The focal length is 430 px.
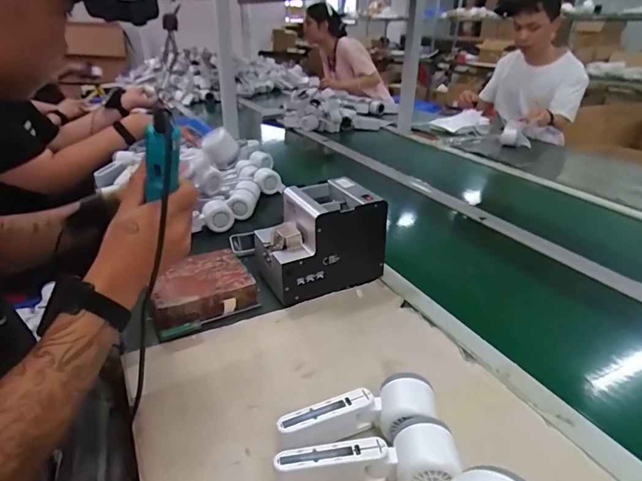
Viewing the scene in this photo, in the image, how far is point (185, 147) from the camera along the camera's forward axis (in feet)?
3.664

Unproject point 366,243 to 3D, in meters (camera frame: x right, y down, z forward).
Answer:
(0.069, 0.005, 0.663)

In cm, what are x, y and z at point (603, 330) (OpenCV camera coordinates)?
(93.4, 29.7, 142.3)

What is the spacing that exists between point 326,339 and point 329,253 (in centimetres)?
12.8

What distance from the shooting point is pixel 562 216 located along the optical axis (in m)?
1.120

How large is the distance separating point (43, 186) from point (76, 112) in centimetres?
50.9

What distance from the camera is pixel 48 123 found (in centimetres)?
124.6

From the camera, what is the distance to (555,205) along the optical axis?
1.143 m

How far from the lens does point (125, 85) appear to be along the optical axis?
82.28 inches

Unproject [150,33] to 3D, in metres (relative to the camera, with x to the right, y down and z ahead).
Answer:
(-0.819, -0.995, 2.061)

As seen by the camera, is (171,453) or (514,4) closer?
(171,453)

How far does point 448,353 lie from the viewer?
22.08 inches

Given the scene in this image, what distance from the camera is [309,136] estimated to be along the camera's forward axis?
5.094 ft

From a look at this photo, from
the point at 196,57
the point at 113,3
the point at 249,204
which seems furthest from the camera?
the point at 196,57

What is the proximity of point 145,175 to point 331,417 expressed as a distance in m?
0.311

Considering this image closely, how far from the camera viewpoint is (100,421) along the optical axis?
2.016 feet

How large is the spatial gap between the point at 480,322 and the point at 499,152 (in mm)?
716

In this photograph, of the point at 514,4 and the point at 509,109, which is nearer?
the point at 514,4

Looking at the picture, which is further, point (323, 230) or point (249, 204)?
point (249, 204)

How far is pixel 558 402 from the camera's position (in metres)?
0.490

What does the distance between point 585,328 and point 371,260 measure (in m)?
1.168

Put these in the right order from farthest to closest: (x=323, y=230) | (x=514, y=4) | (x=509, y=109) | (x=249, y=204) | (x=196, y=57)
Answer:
(x=196, y=57)
(x=509, y=109)
(x=514, y=4)
(x=249, y=204)
(x=323, y=230)

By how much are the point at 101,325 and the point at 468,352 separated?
1.441 feet
